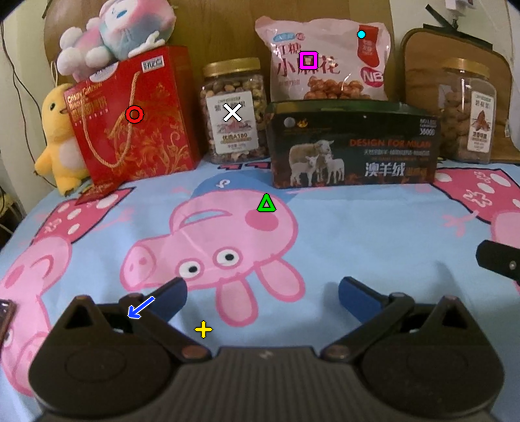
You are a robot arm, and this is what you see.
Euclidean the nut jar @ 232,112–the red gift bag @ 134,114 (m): 0.15
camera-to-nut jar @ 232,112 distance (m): 0.30
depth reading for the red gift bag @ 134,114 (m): 0.29
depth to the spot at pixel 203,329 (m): 0.13
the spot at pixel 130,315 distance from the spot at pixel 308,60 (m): 0.38
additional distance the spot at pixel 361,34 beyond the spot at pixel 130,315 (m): 0.22
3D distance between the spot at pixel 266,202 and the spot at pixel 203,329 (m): 0.14
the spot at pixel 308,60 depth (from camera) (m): 0.30
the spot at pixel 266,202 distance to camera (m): 0.24
